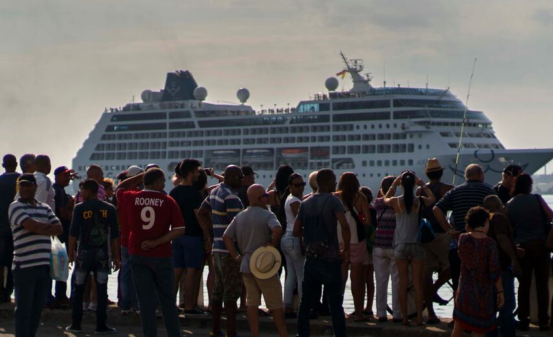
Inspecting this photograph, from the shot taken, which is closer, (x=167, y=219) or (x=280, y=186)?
(x=167, y=219)

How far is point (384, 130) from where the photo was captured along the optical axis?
78.0 metres

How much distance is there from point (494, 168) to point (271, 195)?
65.2 m

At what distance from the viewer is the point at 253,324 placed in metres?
9.12

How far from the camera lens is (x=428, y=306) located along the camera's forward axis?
10612 mm

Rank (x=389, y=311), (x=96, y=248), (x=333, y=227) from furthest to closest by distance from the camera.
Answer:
(x=389, y=311) → (x=96, y=248) → (x=333, y=227)

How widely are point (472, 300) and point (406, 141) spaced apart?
227 ft

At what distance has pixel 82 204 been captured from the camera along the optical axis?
10416 mm

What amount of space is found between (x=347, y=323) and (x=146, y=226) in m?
3.05

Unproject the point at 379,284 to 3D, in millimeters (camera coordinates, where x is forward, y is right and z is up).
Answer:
(10979, 1171, -1320)

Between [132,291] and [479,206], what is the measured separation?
15.6ft

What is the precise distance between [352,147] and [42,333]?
229 feet

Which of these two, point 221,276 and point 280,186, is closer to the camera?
point 221,276

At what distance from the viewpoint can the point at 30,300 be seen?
8.41 meters

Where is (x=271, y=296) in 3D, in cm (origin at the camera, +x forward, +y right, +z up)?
(905, -4, -120)

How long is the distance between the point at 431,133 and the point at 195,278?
65.7 metres

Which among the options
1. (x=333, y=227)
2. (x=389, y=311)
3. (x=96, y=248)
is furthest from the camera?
(x=389, y=311)

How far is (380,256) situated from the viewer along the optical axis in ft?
35.7

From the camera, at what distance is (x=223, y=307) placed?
37.8ft

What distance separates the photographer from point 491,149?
75.6 m

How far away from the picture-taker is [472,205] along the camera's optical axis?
9.91m

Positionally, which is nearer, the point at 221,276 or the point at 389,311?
the point at 221,276

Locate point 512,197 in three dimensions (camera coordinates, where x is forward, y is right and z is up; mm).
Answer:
(10115, 2473, -308)
